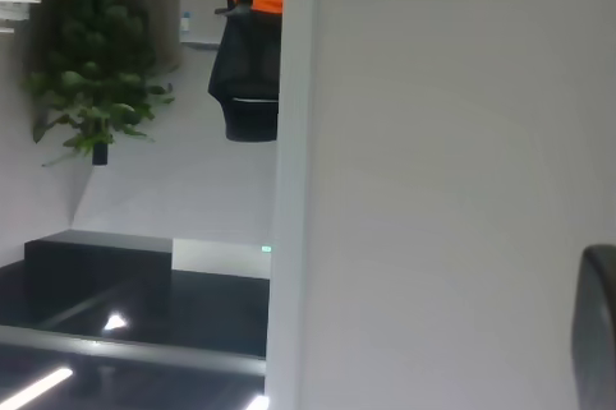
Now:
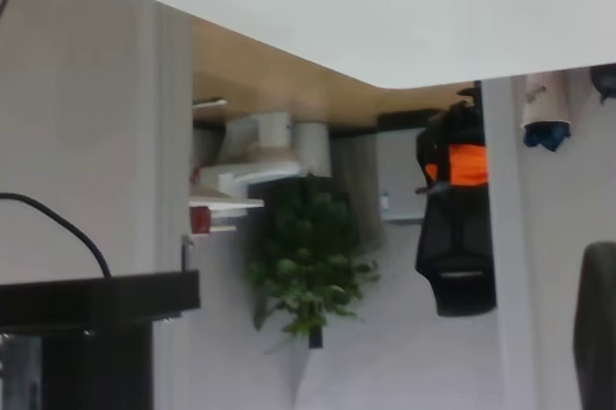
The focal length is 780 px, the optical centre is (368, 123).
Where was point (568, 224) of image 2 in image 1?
[354, 45]
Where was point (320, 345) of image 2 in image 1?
[104, 162]
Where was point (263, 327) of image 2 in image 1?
[43, 140]
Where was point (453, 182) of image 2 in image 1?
[254, 6]
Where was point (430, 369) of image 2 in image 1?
[216, 190]
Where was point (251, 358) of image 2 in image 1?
[27, 169]
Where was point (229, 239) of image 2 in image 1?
[7, 43]
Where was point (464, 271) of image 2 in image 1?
[258, 98]
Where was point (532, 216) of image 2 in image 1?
[321, 35]
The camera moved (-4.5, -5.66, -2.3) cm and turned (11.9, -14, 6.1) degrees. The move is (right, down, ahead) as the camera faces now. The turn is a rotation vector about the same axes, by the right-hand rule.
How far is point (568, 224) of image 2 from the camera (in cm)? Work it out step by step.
Same point in image 1: (354, 45)
Lens distortion: small
Corrected for the turn = (354, 45) rotated by (-11.9, 14, -6.1) degrees = (548, 200)
Disparity in y = 200 - 224 = -24 px
Pixels from centre = 200 - 123 = 77 px
Depth = (focal length * move down - pixels from centre * move ahead) / disparity = (780 * (-5.66) - 77 * (-2.3)) / (-24) = (-4414.8 - (-177.1)) / (-24) = -4237.7 / (-24) = 176.6 cm
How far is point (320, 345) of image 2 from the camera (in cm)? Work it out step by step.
Same point in image 1: (104, 162)
Lens distortion: small
Corrected for the turn = (104, 162) rotated by (-11.9, 14, -6.1) degrees = (313, 341)
Disparity in x = 313 - 320 = -7 px, too small to triangulate
Depth ~ 741.8 cm
